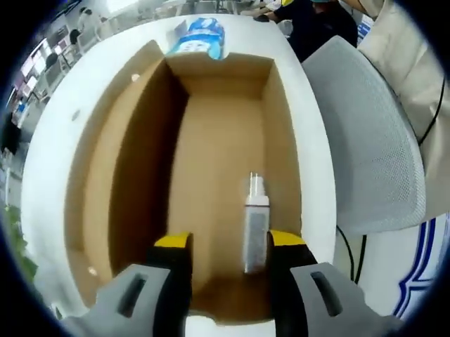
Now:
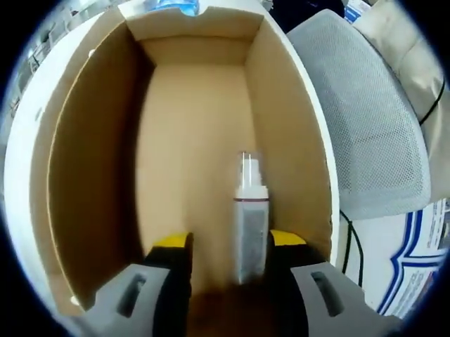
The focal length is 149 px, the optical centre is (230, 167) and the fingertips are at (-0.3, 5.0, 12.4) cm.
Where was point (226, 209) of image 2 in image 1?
[238, 211]
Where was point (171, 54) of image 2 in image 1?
[202, 87]
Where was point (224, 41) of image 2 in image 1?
[244, 79]
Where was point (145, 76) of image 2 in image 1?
[181, 103]
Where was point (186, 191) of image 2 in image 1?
[210, 196]
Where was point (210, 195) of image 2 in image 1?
[227, 201]
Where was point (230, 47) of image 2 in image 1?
[249, 84]
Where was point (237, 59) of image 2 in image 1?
[255, 95]
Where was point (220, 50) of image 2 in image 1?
[241, 86]
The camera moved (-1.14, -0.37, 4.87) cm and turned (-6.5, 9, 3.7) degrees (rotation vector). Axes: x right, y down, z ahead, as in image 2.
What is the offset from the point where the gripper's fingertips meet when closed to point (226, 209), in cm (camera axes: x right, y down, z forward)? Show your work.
In image 1: (238, 211)
Lens distortion: too large to triangulate
Estimated depth ≈ 13.5 cm
Right of the camera = (x − centre x) × depth / focal length = (226 − 230) × 13.5 / 149 = -0.4 cm
Down from the camera = (y − centre y) × depth / focal length = (209 − 167) × 13.5 / 149 = 3.8 cm
From the fingertips = (right, down, depth) − fingertips = (-0.4, 3.8, 13.5) − (-0.3, 5.0, 12.4) = (-0.1, -1.2, 1.1) cm
Between the fingers? maybe
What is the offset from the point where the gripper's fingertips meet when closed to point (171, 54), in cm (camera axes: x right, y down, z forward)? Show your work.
In image 1: (202, 87)
Lens distortion: too large to triangulate
Estimated depth ≈ 13.7 cm
Right of the camera ≈ -7.5 cm
Down from the camera ≈ -14.3 cm
From the fingertips = (right, down, depth) − fingertips = (-7.5, -14.3, 13.7) − (-0.3, 5.0, 12.4) = (-7.2, -19.3, 1.3) cm
Between the fingers? no
